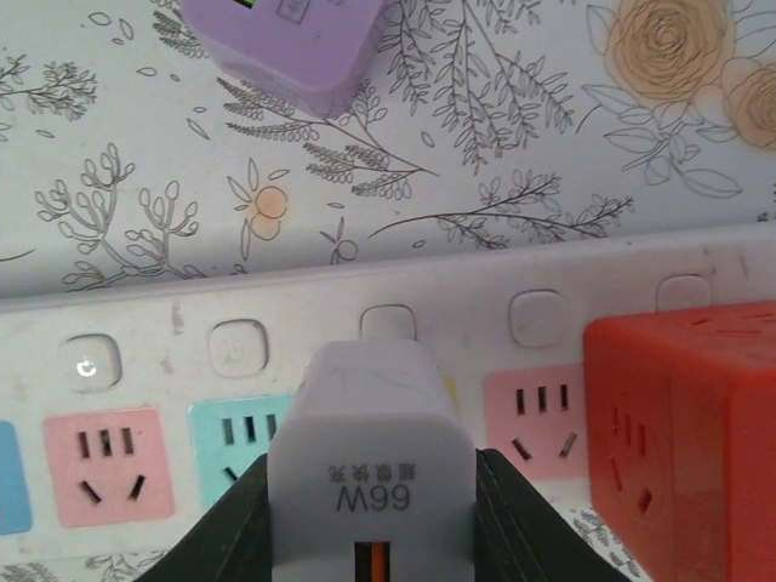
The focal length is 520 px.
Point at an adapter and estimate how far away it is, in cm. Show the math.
Pixel: (370, 449)
Endpoints: (268, 460), (474, 460)
Apparent size = 474 - 268 = 206 px
Real size ≈ 2.8 cm
Distance = focal length × real size / apparent size = 520 × 2.8 / 206 = 7.1 cm
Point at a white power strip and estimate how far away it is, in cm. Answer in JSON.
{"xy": [27, 397], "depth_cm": 14.6}
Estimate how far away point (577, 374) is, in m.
0.15
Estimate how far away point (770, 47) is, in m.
0.17
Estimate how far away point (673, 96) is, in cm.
16.8
